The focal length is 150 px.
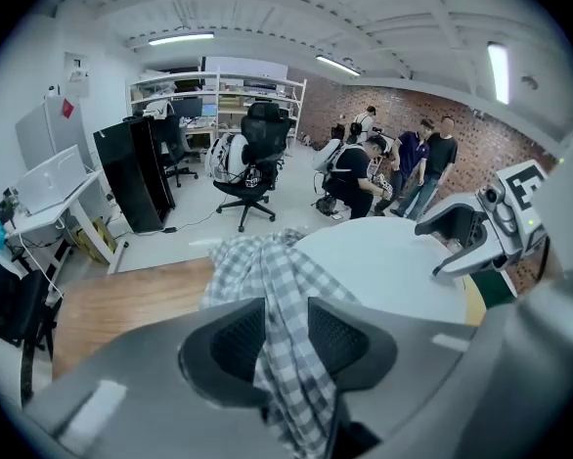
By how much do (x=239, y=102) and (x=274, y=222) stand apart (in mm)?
2767

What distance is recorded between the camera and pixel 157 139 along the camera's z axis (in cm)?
127.9

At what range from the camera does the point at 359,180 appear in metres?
1.32

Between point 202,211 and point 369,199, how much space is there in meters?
1.80

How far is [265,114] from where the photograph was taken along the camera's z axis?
3.812 ft

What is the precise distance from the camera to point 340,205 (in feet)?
6.76

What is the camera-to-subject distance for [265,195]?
76.01 inches

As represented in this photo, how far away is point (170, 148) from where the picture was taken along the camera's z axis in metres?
1.45

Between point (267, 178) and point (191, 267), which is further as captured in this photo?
point (267, 178)

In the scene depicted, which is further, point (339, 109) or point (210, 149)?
point (339, 109)

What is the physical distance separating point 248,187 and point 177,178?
1382 mm

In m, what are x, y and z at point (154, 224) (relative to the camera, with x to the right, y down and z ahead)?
(-1.271, -0.039, 1.154)

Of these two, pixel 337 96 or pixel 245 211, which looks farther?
pixel 337 96

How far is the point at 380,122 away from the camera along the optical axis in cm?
275.9

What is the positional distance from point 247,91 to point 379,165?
342.7 cm

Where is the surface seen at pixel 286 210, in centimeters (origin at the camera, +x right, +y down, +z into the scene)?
(-0.5, -22.3, 175.5)

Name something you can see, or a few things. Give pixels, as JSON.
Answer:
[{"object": "checked pillowcase", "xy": [262, 267]}]

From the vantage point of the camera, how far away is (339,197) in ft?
5.20
